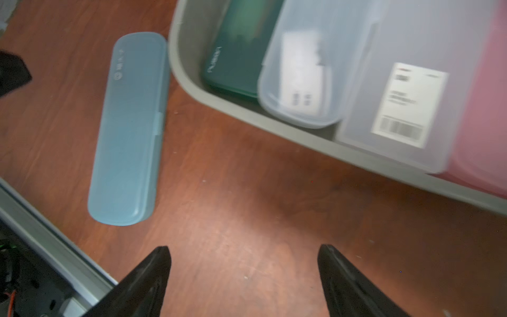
- Depth to the pencil case at (128, 128), please. Report lengths in m.
- 0.209 m
- How long is the pencil case at (128, 128) (m)?
- 0.222 m
- Find the distance between the storage box at (186, 68) and the camera. Report lengths in m.
- 0.163 m
